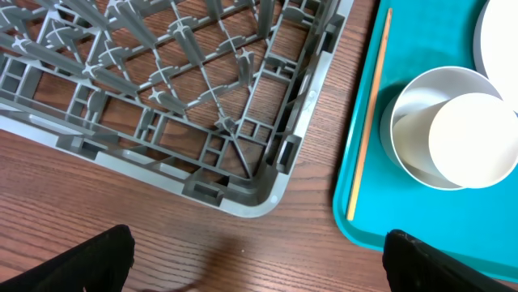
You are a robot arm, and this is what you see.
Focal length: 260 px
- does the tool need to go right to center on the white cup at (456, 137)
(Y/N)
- Y
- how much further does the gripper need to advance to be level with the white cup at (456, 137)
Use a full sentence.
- In the pointing direction, the distance still to close between the jaws and the white cup at (456, 137) is 4.8 in.
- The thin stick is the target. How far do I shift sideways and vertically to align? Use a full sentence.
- Depth aside, aligning with the thin stick needs a move of 5.1 in to the right and 0.0 in up.
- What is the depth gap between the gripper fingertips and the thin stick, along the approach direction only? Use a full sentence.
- Along where the gripper points, the separation between its tips and the thin stick is 8.6 in.
